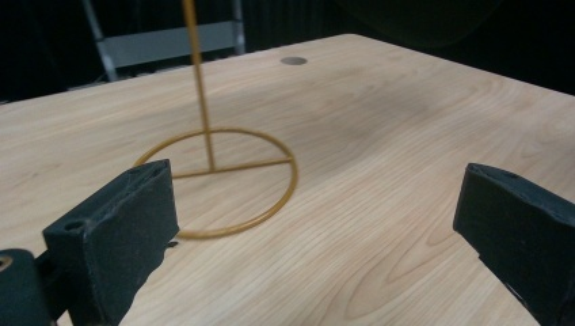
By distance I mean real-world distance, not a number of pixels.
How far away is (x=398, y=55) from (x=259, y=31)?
1938 mm

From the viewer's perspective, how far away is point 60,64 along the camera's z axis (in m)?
1.390

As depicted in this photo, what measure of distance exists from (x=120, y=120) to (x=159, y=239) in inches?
13.76

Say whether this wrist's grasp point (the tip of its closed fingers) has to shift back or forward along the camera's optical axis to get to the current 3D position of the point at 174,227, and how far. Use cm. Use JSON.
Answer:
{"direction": "back", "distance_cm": 2.9}

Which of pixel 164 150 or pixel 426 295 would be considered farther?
pixel 164 150

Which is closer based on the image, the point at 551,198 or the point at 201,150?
the point at 551,198

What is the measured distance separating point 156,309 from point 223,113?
0.844 ft

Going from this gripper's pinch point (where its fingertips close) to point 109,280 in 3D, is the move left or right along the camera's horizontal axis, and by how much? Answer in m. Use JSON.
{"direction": "left", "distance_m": 0.046}

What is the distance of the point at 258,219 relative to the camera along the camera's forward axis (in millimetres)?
234

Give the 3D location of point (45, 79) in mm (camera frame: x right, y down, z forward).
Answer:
(-1155, -400, 1392)

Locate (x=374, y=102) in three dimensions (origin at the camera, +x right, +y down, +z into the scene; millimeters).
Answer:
(123, -86, 415)

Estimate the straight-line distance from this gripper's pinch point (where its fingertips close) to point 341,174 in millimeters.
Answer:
178

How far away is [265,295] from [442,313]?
0.110 m

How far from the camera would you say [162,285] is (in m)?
0.191

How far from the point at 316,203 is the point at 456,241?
111 mm

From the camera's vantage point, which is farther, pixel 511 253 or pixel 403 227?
pixel 403 227

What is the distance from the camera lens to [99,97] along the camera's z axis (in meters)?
0.422

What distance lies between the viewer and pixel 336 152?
316 millimetres

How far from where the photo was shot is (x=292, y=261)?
20.7cm

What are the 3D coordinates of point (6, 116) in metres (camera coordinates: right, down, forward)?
(-0.362, -0.061, 0.376)

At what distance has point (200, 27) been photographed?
167.5 cm

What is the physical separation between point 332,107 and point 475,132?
0.176 meters

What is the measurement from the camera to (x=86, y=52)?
1430mm

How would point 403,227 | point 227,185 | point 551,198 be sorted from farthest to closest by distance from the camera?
point 227,185 > point 403,227 > point 551,198

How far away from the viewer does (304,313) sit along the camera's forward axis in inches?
7.02

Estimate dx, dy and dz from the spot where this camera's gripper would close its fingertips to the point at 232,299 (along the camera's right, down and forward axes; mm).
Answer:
(-44, 78, 71)

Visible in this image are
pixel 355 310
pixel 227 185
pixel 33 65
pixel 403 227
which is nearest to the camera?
pixel 355 310
